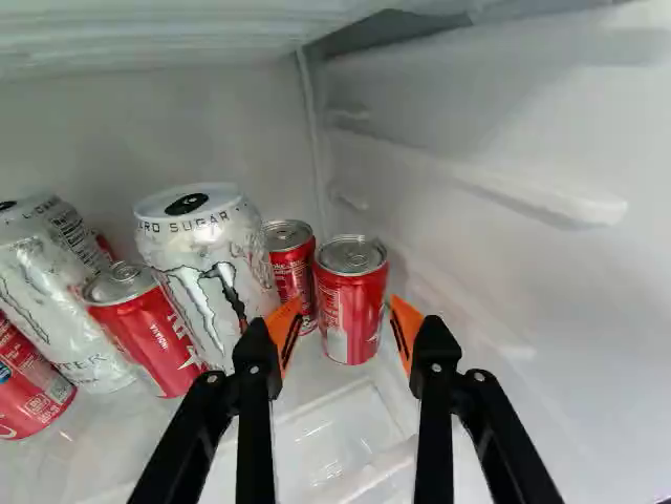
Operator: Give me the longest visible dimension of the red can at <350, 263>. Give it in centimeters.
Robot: 11.1 cm, roughly.
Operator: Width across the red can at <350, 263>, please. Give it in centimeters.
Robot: Looks like 4.9 cm.
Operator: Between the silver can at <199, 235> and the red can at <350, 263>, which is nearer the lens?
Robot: The silver can, I think.
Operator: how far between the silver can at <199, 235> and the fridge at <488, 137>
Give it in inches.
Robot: Looks like 6.0 in.
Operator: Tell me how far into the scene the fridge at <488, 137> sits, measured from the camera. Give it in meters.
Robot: I'd say 0.128 m.
